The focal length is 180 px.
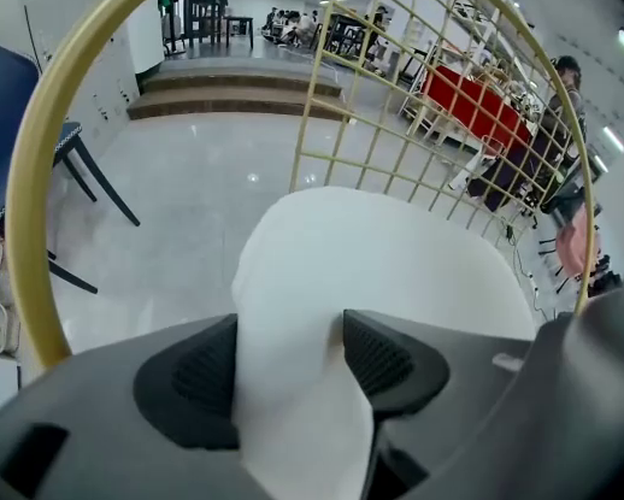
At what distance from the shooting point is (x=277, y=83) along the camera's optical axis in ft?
3.666

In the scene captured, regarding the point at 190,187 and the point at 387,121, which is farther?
the point at 387,121

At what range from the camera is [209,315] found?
0.486 m

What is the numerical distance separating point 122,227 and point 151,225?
136 millimetres

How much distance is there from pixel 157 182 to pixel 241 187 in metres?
0.404

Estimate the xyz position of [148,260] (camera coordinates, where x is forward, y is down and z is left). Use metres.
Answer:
(0.482, 0.053, 0.549)

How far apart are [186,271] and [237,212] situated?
294 millimetres

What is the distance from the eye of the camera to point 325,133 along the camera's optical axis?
1130 millimetres

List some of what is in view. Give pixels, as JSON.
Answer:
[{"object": "cushion", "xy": [382, 258]}]

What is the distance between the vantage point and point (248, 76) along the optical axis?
100.6 cm

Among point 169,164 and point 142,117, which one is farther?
point 142,117

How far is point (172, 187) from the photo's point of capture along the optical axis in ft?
2.058

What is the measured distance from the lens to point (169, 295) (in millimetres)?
466

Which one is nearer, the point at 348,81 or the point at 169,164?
the point at 169,164

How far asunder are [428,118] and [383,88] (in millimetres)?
612

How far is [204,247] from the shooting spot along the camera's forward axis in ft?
1.861

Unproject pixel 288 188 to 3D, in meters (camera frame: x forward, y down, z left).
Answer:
(0.791, -0.279, 0.104)

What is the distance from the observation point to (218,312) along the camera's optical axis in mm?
498
